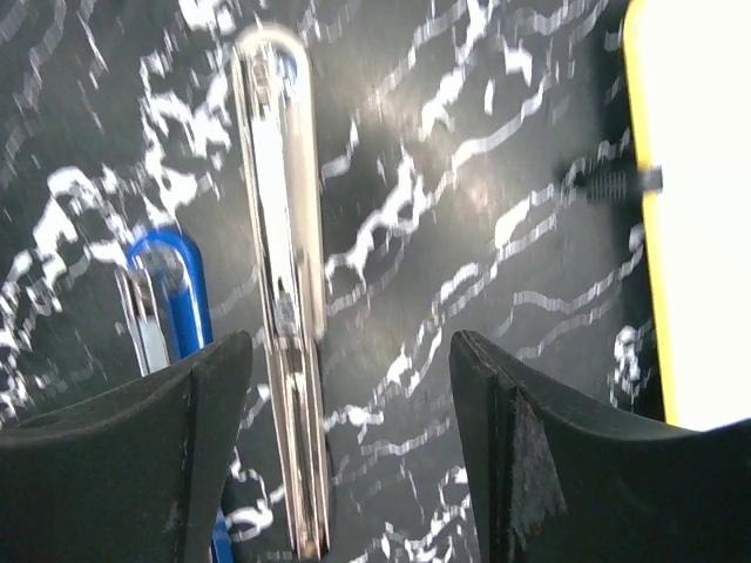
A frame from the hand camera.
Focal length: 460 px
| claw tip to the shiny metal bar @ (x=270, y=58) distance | 14.0 centimetres |
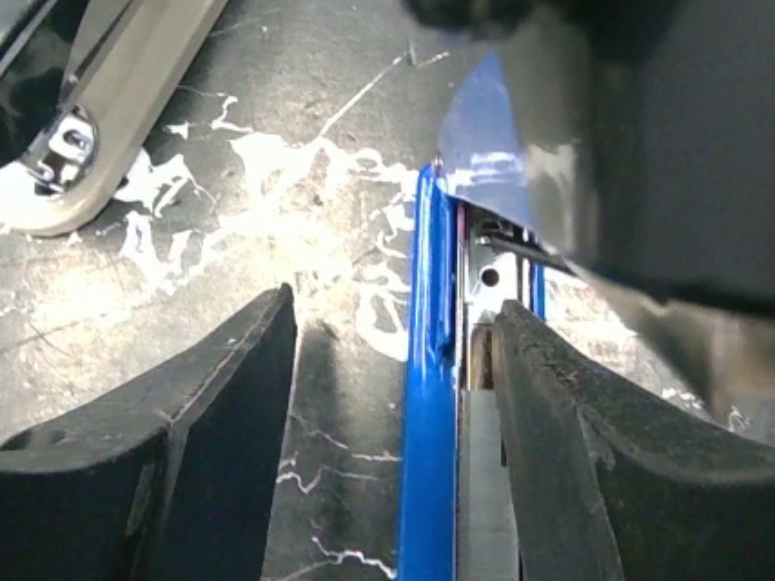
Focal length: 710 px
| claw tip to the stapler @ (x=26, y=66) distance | 8.7 centimetres |
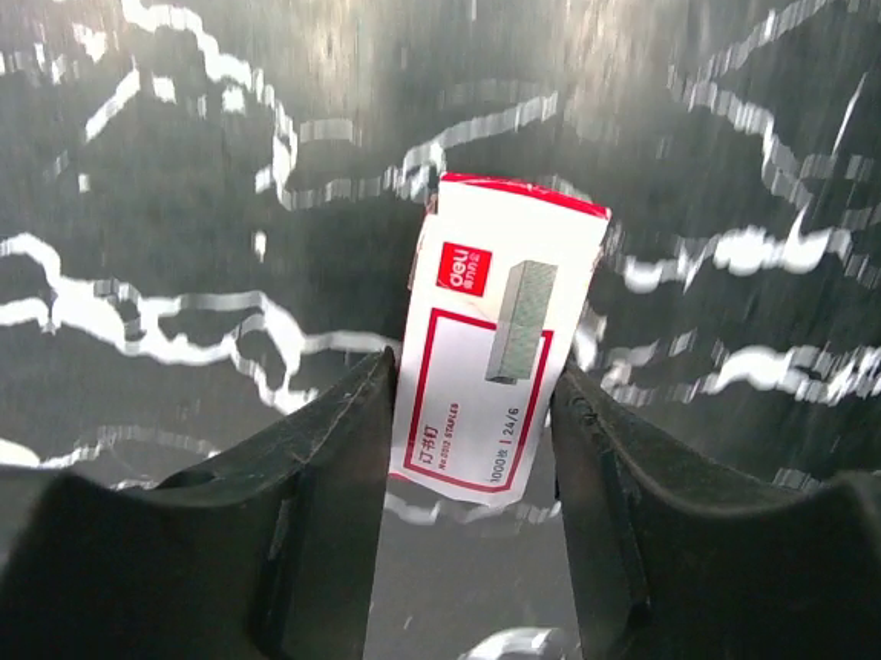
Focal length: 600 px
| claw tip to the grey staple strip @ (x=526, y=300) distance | 3.3 centimetres |
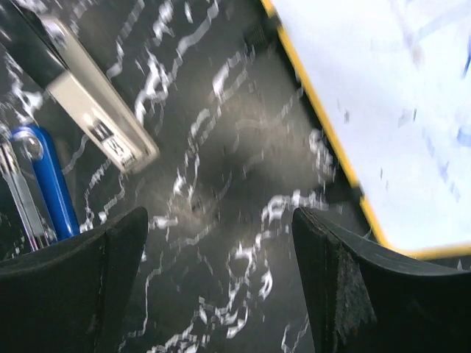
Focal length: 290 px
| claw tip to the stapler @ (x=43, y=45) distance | 17.8 centimetres |
